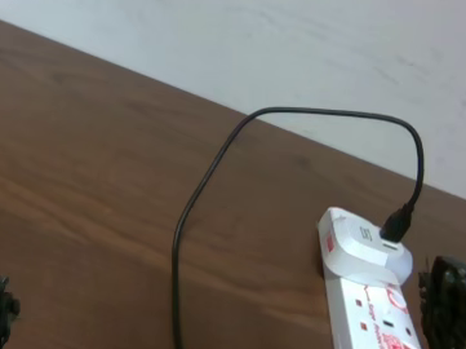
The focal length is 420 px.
<question>Work out how the tool tip must move in its own frame to touch the socket at (381, 310). [m] Format: JSON Positive means right and down and forward.</question>
<answer>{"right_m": 0.137, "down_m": 0.175, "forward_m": 0.172}</answer>
